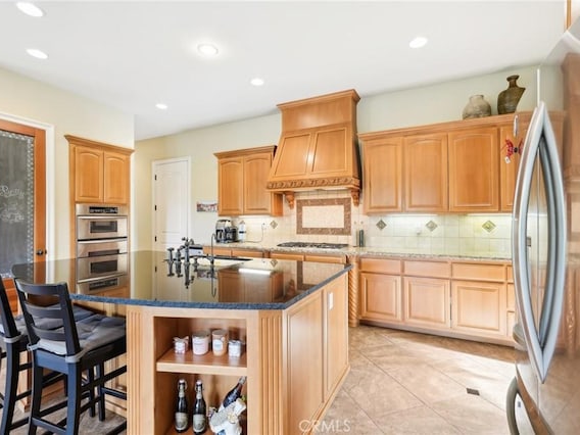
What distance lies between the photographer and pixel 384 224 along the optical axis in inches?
160

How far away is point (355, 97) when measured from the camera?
4111 mm

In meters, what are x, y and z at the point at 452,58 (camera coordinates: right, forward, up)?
(1.74, 3.23, 1.70)

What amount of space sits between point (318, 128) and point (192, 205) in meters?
2.95

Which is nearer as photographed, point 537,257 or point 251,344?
point 537,257

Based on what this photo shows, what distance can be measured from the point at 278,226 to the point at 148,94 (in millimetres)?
2671

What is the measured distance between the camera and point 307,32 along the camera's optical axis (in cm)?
276

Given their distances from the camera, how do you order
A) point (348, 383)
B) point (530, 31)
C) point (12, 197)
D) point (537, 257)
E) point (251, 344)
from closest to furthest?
point (537, 257), point (251, 344), point (348, 383), point (530, 31), point (12, 197)

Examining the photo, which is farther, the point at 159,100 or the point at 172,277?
the point at 159,100

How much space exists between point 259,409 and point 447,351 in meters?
2.32

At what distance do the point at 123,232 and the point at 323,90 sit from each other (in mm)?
3549

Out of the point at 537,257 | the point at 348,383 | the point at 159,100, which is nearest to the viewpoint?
the point at 537,257

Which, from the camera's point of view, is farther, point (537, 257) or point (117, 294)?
point (117, 294)

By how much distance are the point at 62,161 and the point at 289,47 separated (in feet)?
10.5

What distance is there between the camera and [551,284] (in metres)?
0.79

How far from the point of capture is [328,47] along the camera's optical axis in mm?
3004

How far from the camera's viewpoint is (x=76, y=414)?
54.3 inches

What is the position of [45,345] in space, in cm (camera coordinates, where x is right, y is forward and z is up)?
(-120, 145, -63)

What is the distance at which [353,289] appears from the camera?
3.57 metres

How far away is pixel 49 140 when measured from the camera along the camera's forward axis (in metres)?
3.71

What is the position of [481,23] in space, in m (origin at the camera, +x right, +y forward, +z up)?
(1.69, 2.67, 1.71)

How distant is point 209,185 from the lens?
18.4ft

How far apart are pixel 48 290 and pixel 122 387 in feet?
3.37
